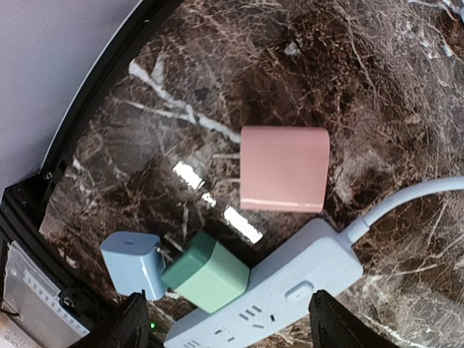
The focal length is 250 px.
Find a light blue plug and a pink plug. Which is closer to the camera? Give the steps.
Light blue plug: at (132, 264), depth ≈ 14.9 cm
Pink plug: at (283, 169), depth ≈ 11.3 cm
Depths: 11.3 < 14.9
Closer: pink plug
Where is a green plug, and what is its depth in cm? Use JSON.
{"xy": [206, 272], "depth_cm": 14.1}
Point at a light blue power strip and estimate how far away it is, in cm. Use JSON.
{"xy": [279, 291], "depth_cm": 13.6}
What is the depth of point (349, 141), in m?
0.129
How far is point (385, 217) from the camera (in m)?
0.139
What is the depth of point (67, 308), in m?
0.228
